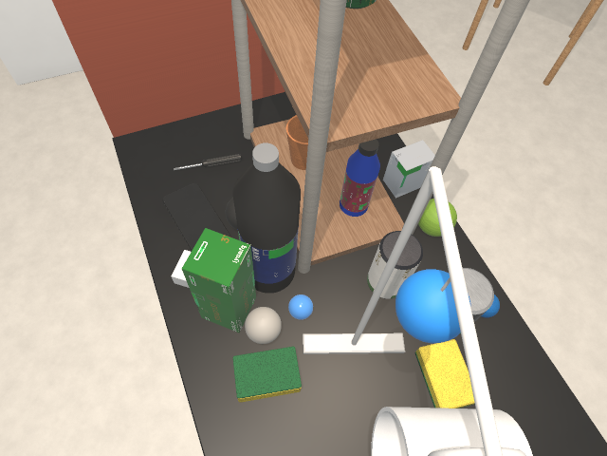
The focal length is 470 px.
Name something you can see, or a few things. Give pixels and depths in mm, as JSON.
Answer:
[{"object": "ball", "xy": [428, 307], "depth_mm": 339}, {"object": "box", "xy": [221, 278], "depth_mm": 593}, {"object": "sponge", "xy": [266, 374], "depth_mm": 683}]

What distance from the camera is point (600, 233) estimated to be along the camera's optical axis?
5.402 ft

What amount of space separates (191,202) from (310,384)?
38.5 centimetres

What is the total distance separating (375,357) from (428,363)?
81 millimetres

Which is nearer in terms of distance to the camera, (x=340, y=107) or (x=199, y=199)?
(x=340, y=107)

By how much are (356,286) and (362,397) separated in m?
0.181

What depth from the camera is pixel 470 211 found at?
1668 mm

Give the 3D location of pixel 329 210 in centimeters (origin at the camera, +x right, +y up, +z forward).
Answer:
(4.8, 3.2, 85.4)

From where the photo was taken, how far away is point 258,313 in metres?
0.710

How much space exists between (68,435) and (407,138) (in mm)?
1487

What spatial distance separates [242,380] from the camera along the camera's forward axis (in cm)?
67.7

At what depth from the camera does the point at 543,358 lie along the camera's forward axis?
750 millimetres

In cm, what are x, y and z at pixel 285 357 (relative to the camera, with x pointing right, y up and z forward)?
(-2.6, -19.3, 69.6)

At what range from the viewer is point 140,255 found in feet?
4.986

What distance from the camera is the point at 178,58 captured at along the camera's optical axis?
1.007 meters

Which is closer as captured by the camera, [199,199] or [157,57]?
[199,199]

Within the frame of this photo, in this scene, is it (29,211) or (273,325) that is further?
(29,211)

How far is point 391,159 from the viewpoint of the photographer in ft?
2.801
